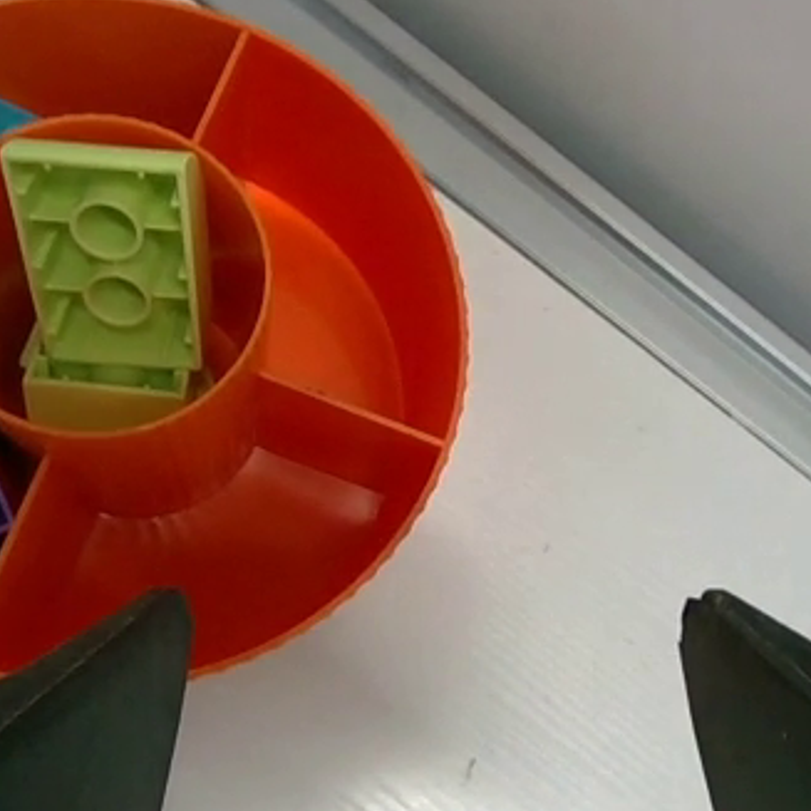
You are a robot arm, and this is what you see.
Question: To set a sponge in the opposite half of the image from the lime green brick seen at x=105, y=271, should the robot put it in the left or right half?
Answer: right

Question: Seen from the wrist camera, if a straight sideways move brings the gripper against the lime green brick seen at x=105, y=271, which side of the lime green brick seen at x=105, y=271, right or left, gets touched?
Answer: right

